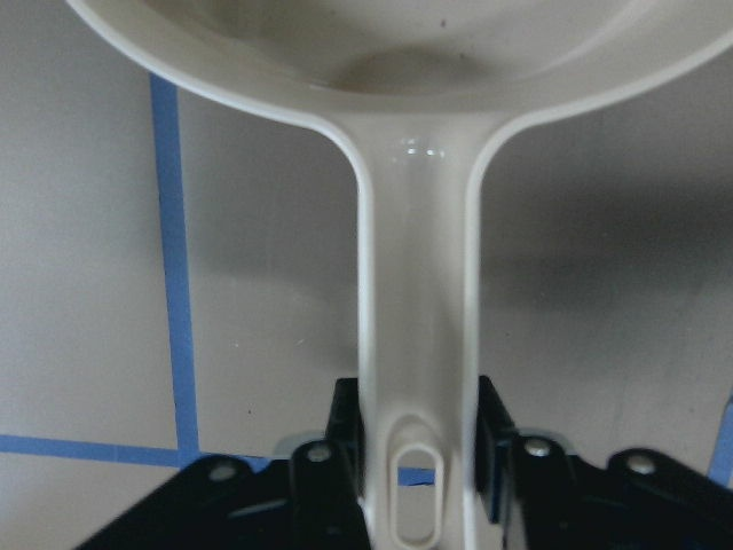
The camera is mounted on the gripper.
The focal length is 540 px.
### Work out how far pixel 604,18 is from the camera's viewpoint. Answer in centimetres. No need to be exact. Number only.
18

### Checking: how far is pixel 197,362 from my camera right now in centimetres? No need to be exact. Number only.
23

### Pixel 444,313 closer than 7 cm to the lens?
No

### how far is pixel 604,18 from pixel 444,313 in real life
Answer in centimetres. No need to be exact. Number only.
11

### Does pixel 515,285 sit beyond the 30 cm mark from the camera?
No

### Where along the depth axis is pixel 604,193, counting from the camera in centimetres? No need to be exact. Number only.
20

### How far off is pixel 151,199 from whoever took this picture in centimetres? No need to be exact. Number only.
21

